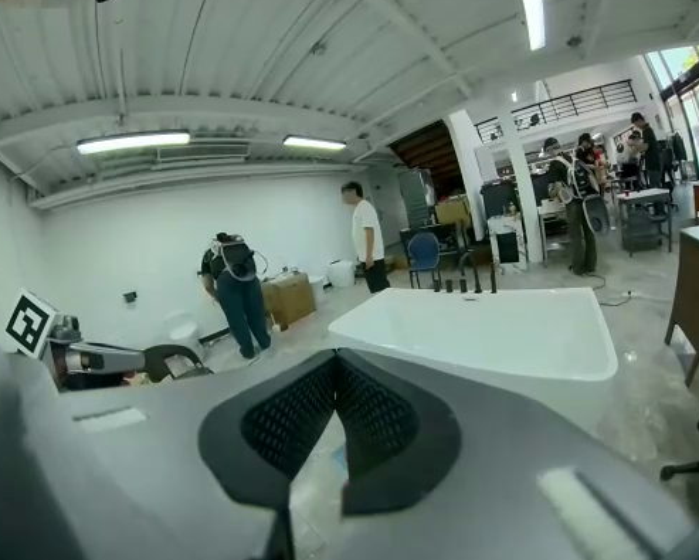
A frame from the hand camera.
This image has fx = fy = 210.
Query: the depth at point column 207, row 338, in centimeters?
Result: 304.1 centimeters
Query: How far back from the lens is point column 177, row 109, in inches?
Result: 50.1 inches
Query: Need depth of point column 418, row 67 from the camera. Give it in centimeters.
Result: 177.6 centimeters
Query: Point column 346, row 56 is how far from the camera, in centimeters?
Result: 144.7 centimeters
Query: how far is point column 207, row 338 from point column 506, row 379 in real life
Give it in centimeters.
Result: 371.8 centimeters
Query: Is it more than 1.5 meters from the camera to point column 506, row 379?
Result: No
